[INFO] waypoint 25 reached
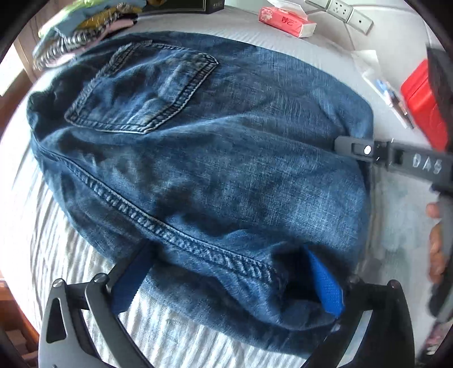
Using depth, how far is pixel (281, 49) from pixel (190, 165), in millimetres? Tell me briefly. About 285 mm apart.
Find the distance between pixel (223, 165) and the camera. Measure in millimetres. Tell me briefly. 118 mm from the camera.
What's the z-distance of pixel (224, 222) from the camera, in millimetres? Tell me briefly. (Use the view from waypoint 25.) It's roughly 112 mm from the lens.
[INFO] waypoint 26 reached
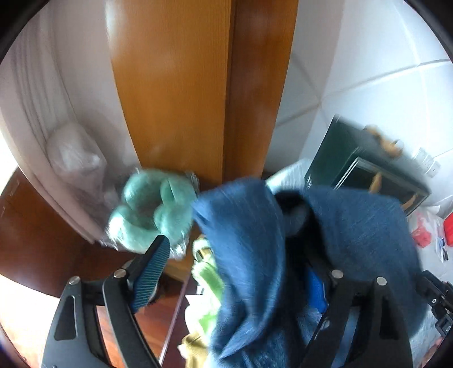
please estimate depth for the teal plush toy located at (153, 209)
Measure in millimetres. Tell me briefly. Close to 461 mm.
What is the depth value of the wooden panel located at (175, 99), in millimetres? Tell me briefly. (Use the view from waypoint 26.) I'd say 353 mm.
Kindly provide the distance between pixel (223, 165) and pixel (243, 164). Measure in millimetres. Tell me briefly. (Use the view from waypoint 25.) Estimated: 14 mm.
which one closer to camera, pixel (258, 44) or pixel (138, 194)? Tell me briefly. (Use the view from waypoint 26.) Closer: pixel (258, 44)
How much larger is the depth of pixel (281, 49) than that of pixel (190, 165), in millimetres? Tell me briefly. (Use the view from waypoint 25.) My estimate is 105 mm.
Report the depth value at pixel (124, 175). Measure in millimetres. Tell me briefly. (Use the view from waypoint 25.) Close to 110 mm.
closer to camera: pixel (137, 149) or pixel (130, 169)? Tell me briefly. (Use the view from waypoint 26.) Should be pixel (137, 149).
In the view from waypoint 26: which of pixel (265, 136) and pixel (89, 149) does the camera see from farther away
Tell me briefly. Pixel (89, 149) is the more distant one.
